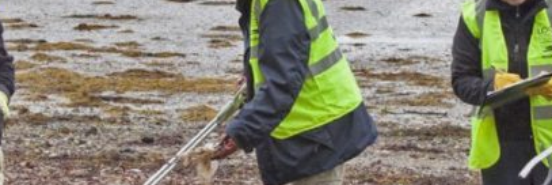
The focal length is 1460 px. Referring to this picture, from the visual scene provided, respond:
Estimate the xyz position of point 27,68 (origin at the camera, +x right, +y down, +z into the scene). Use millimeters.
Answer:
(-3179, -304, 18659)

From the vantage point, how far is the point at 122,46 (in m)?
21.5

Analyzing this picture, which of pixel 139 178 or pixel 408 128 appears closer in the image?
pixel 139 178

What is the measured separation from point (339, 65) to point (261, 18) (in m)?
0.44

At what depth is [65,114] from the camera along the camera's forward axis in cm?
1481

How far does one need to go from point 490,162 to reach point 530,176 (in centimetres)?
17

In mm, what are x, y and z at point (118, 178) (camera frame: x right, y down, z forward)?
(-1160, 635, 10762)

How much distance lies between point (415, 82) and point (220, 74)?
253 centimetres

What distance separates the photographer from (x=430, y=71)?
62.3ft

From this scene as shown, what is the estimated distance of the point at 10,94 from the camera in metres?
5.96

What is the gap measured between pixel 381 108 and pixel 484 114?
9932 millimetres

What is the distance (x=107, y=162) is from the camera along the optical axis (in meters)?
11.8

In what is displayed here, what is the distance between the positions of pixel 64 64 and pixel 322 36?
45.3 ft

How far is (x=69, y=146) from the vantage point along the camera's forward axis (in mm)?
12725

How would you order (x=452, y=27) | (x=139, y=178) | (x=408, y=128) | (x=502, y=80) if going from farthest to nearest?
(x=452, y=27) → (x=408, y=128) → (x=139, y=178) → (x=502, y=80)

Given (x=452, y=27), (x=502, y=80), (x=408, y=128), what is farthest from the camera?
(x=452, y=27)

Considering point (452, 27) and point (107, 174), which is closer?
point (107, 174)

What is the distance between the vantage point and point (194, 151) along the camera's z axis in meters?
5.96

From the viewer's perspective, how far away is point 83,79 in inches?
697

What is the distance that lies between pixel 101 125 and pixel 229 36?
29.6ft

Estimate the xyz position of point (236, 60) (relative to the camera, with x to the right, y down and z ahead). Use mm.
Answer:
(-538, -436, 19958)

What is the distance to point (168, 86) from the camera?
17.2 m
